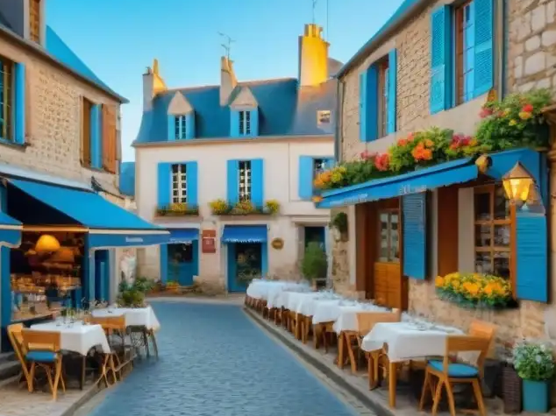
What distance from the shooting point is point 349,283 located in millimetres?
13835

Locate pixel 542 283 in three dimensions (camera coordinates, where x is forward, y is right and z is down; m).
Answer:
(6.70, 2.70, 0.78)

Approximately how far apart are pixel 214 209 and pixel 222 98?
4796 millimetres

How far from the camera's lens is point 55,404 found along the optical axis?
269 inches

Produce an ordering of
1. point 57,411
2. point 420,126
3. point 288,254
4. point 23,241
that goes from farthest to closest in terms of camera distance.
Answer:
point 288,254 → point 23,241 → point 420,126 → point 57,411

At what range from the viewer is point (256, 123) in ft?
81.4

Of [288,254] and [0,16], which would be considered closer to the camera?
[0,16]

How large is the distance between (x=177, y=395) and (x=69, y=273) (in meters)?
6.11

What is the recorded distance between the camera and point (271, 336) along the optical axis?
13.4 metres

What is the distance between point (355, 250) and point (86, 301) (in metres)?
5.68

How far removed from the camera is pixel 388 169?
10.2 meters

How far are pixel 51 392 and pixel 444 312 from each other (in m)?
5.45

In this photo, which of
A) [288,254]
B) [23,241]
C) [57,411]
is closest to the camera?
[57,411]

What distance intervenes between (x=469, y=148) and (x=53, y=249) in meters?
8.56

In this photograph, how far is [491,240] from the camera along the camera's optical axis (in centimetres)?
887

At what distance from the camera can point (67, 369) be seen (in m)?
8.82

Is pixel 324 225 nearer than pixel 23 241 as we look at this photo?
No

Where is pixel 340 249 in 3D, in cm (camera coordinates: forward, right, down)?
(1473, 143, 96)

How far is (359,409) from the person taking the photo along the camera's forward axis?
7096 mm

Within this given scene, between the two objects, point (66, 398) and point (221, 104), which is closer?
point (66, 398)

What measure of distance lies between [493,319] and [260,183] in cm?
1700

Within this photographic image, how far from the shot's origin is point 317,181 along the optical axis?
12992 millimetres

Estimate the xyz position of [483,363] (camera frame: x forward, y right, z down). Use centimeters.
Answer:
(697, 222, 170)
